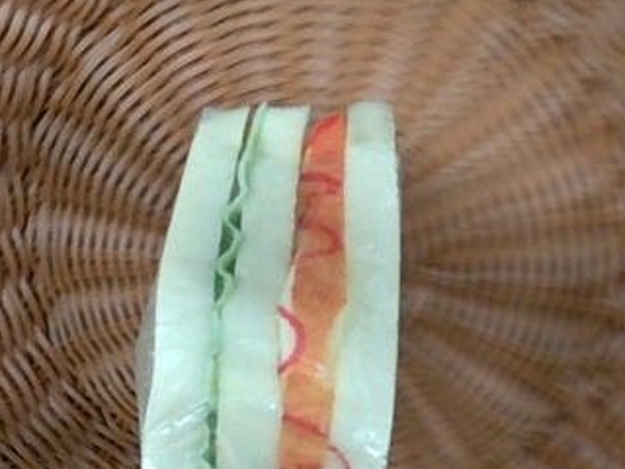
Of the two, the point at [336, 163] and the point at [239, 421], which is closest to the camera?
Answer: point at [239, 421]
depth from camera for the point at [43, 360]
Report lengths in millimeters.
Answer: 291
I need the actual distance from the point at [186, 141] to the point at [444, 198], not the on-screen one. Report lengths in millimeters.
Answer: 93
